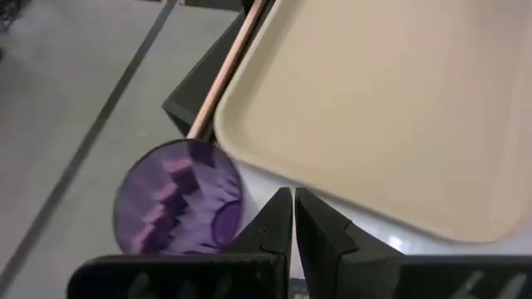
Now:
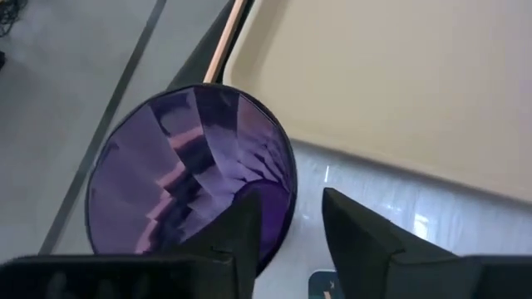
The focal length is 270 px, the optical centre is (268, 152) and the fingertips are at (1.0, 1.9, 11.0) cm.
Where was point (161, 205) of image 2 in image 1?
[156, 214]
